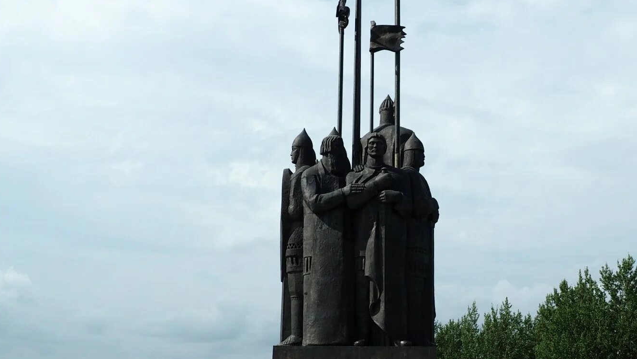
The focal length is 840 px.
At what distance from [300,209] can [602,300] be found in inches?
979

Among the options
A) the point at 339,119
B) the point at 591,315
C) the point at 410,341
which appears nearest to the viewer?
the point at 410,341

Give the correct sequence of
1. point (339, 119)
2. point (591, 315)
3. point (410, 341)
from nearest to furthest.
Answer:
point (410, 341)
point (339, 119)
point (591, 315)

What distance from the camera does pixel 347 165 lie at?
18.1m

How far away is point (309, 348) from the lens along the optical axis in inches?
658

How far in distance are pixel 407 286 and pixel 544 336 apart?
78.5ft

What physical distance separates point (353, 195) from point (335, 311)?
7.65 ft

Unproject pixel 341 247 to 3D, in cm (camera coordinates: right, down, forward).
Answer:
(48, 136, 1706)

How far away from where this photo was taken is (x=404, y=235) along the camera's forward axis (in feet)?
56.3

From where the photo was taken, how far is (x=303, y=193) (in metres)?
17.8

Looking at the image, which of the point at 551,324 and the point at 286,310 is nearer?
the point at 286,310

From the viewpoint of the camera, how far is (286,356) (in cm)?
1676

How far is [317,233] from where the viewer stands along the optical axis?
17.3m

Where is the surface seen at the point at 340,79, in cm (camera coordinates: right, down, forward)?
(56, -249, 2102)

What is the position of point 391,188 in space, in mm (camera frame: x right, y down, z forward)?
(1480, 185, 17088)

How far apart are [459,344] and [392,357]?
32008mm

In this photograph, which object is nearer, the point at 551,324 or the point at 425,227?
the point at 425,227

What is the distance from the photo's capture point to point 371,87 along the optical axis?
21.5m

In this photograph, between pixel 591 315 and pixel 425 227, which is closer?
pixel 425 227

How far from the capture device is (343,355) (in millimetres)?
16519

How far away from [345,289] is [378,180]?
2.28 m

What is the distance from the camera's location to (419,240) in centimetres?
1752

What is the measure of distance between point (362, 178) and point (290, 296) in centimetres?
307
